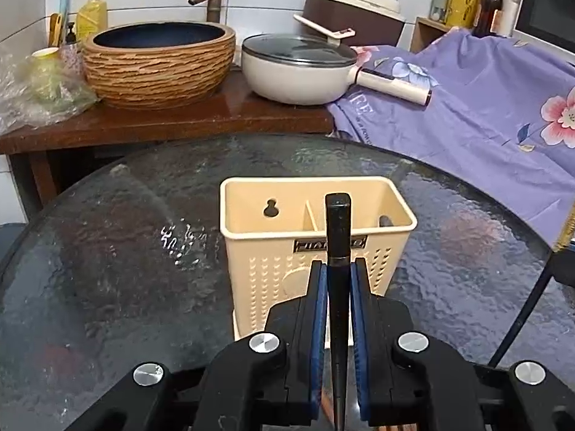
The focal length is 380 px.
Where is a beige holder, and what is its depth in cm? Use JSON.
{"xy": [274, 209], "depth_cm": 31.3}
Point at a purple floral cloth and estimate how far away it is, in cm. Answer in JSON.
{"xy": [513, 121], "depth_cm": 87.8}
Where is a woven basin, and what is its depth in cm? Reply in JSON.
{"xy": [148, 65], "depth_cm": 65.1}
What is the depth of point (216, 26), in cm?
89.6
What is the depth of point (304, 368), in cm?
7.2
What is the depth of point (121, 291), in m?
0.347
